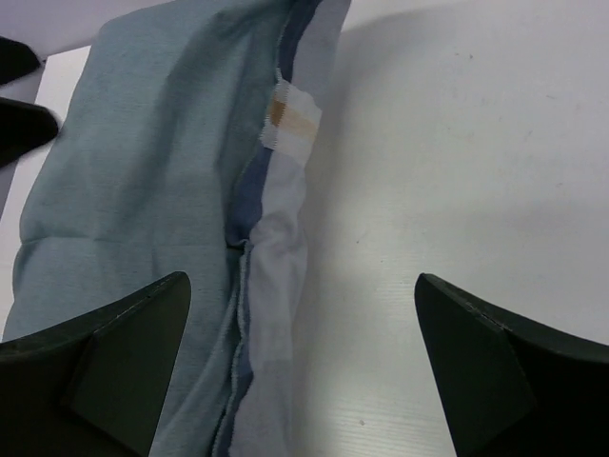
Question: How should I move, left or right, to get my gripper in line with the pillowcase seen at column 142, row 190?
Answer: left

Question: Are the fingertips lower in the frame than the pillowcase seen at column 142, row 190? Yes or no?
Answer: yes

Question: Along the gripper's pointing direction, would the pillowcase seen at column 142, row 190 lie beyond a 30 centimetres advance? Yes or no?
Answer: no

